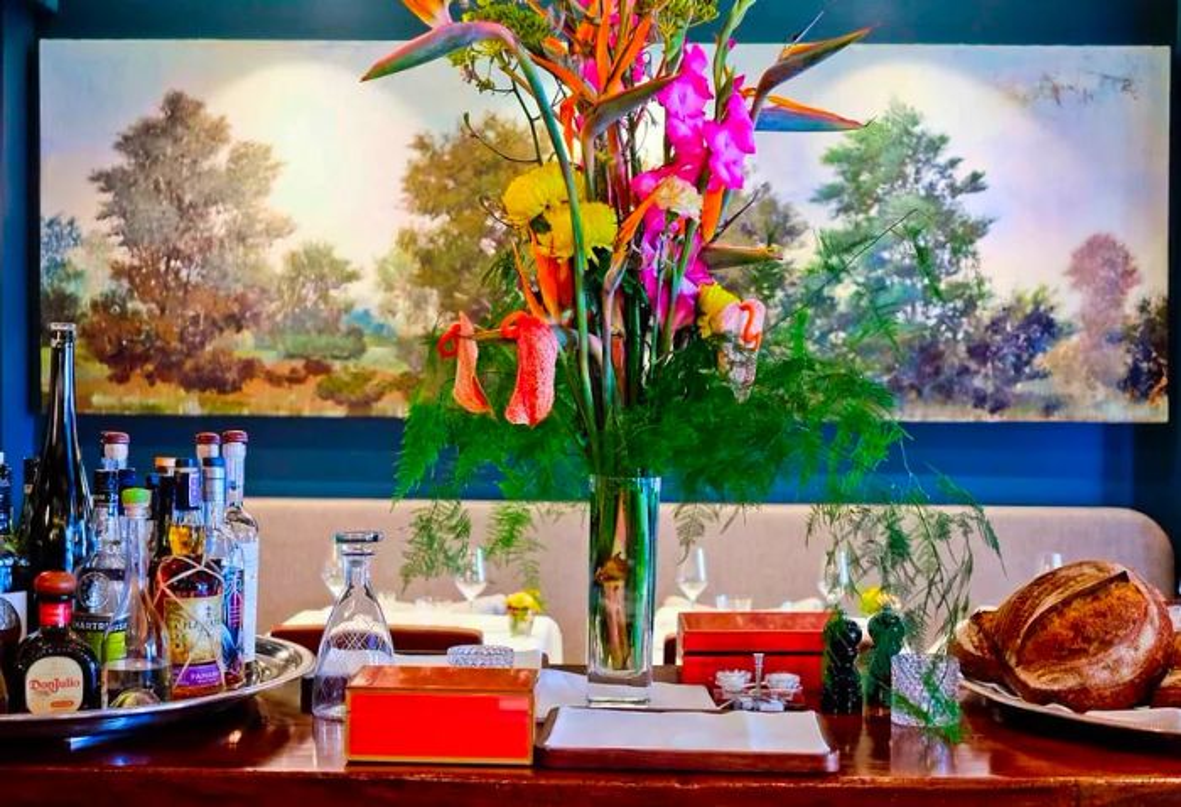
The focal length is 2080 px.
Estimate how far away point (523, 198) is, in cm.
253.5
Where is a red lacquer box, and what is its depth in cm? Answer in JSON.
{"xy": [441, 716], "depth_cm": 237.5}
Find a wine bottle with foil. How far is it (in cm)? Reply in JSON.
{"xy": [59, 471], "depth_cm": 293.4}
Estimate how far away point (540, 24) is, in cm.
254.0
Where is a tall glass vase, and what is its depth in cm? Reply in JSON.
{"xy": [621, 588], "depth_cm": 258.5}
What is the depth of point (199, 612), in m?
2.545
